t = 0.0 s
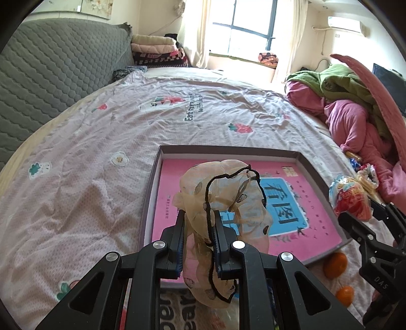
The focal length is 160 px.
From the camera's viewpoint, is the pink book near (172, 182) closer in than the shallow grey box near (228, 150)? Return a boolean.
True
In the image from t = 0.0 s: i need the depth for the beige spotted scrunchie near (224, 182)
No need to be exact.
About 4 in.
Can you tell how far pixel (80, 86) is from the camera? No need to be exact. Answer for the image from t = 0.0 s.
About 22 in.
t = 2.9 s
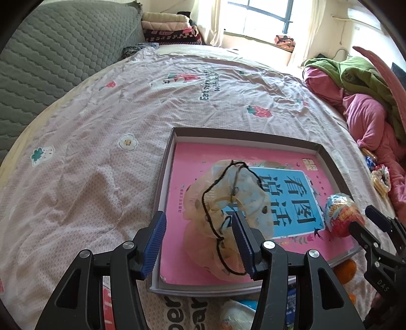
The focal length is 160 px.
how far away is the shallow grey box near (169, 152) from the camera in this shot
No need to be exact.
About 8 in.
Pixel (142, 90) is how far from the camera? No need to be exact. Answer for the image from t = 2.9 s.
About 14 in.
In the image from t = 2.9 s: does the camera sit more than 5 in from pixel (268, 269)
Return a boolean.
False
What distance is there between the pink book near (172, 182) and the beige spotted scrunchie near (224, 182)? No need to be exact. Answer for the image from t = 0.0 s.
About 6 in.
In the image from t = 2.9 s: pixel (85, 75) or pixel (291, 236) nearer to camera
Pixel (291, 236).
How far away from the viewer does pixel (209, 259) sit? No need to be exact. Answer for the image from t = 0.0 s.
About 4 in.
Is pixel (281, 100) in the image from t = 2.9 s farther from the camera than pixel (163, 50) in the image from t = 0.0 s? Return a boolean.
False
